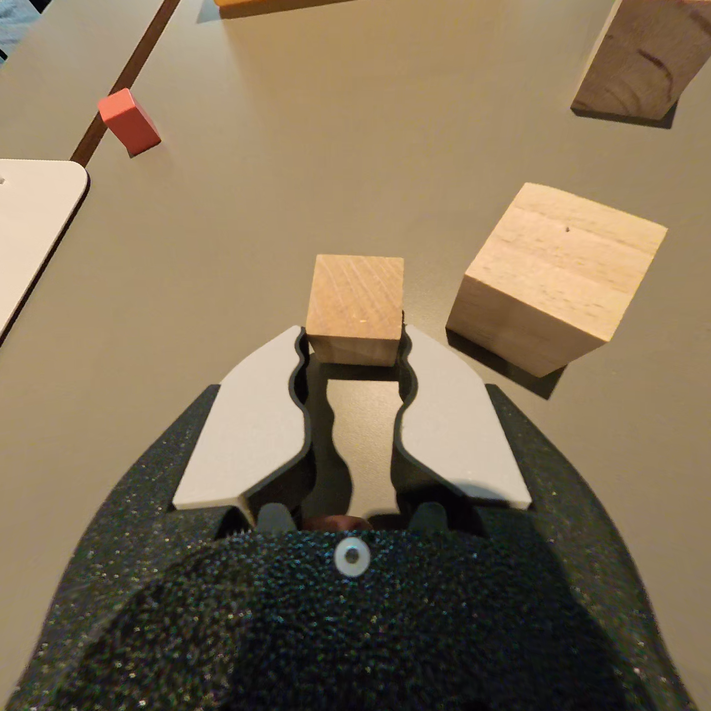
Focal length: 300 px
How far into the scene is the tan table located at (230, 230), counting from the camera?

19.8 cm

I need to know which is nearer the camera, the small wooden cube located at (356, 304) or the big wooden block located at (646, 57).

the small wooden cube

What's the distance to the white base plate located at (34, 230) from the camera position?

21.8 cm

